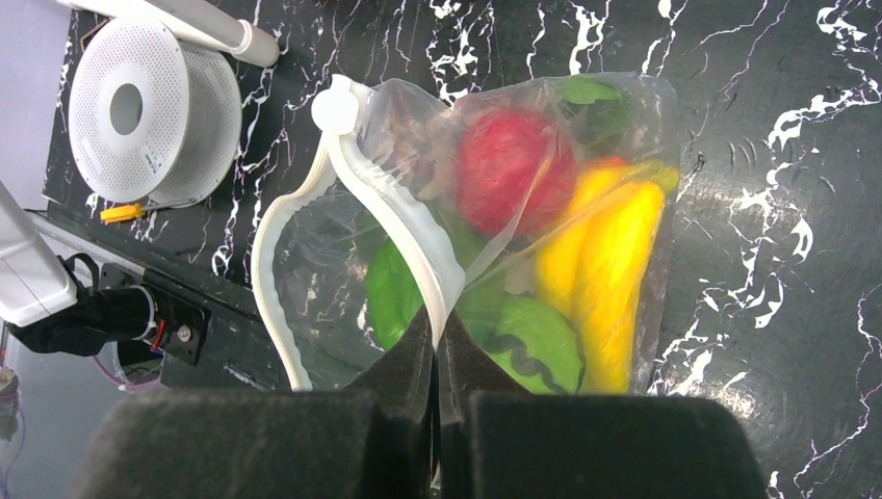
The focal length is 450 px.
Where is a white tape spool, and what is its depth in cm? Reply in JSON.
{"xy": [154, 114], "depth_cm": 45.4}
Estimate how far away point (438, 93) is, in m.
0.404
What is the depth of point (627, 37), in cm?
34.2
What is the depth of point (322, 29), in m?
0.454
